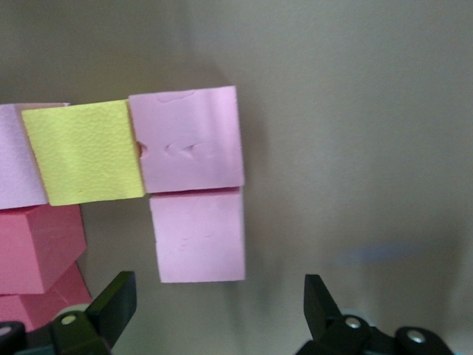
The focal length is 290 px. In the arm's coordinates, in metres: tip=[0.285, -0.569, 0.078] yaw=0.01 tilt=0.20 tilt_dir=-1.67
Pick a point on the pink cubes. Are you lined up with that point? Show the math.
Pink cubes: pixel (199, 236)
Going straight down, the gripper lands at: (224, 262)
Error right in the image ≈ -0.016 m
Error up in the image ≈ 0.020 m
Image right, in the arm's axes = (cos(yaw), sin(yaw)) = (cos(0.01), sin(0.01)) = (1.000, 0.010)
Image up, in the arm's axes = (-sin(yaw), cos(yaw)) = (-0.010, 1.000)
Move = error right · image right + error up · image up = -0.016 · (1.000, 0.010) + 0.020 · (-0.010, 1.000) = (-0.016, 0.020) m
Target = tip + move = (0.285, -0.569) + (-0.016, 0.020) = (0.269, -0.549) m
Distance to move = √((-0.016)² + 0.020²) = 0.026 m
Lined up (within 0.02 m)? 0.026 ≥ 0.02, so no
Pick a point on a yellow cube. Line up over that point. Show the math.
Yellow cube: pixel (86, 151)
Going straight down, the gripper lands at: (224, 262)
Error right in the image ≈ -0.079 m
Error up in the image ≈ 0.077 m
Image right, in the arm's axes = (cos(yaw), sin(yaw)) = (cos(0.01), sin(0.01)) = (1.000, 0.010)
Image up, in the arm's axes = (-sin(yaw), cos(yaw)) = (-0.010, 1.000)
Move = error right · image right + error up · image up = -0.079 · (1.000, 0.010) + 0.077 · (-0.010, 1.000) = (-0.080, 0.076) m
Target = tip + move = (0.285, -0.569) + (-0.080, 0.076) = (0.205, -0.493) m
Distance to move = √((-0.080)² + 0.076²) = 0.110 m
Lined up already (within 0.02 m)? 0.110 ≥ 0.02, so no
